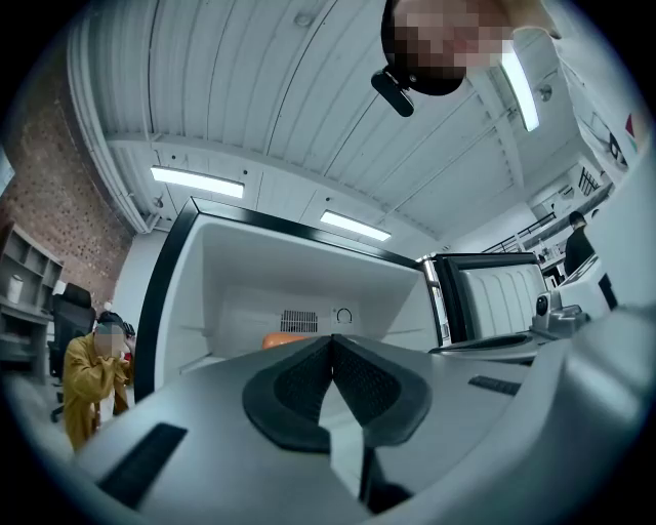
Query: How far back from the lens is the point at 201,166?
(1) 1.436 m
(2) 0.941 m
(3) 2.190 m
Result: (1)
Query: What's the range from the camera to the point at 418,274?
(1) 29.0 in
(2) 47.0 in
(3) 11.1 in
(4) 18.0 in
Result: (3)
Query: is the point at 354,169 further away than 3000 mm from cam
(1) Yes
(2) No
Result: (2)
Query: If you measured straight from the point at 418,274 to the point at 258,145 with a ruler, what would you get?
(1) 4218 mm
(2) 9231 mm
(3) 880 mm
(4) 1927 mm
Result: (4)
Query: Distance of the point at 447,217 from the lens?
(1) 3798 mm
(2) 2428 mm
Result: (2)
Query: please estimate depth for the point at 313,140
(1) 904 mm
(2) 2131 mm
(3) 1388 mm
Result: (3)
